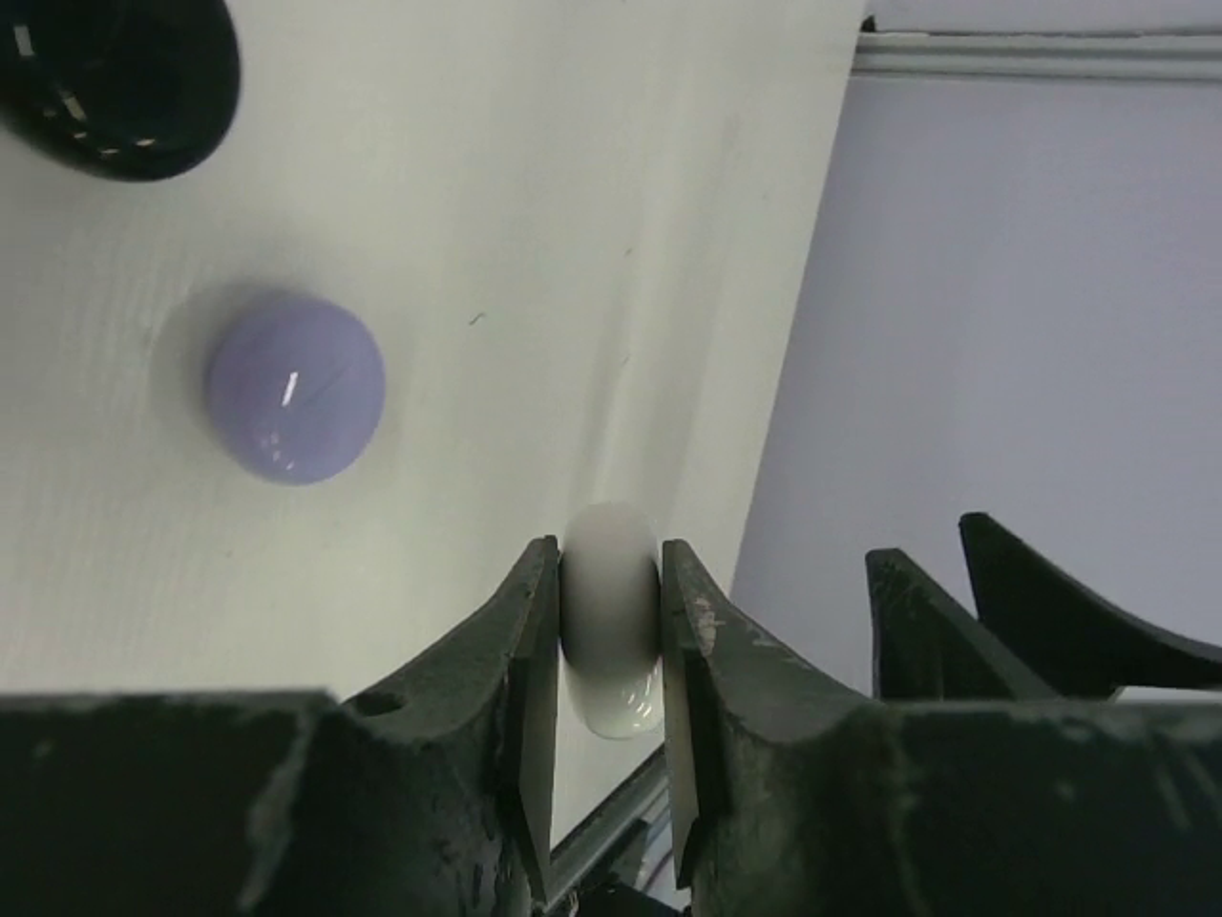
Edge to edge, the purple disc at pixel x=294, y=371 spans 4.5 cm.
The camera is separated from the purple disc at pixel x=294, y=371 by 18.0 cm.
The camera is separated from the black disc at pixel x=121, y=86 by 13.2 cm.
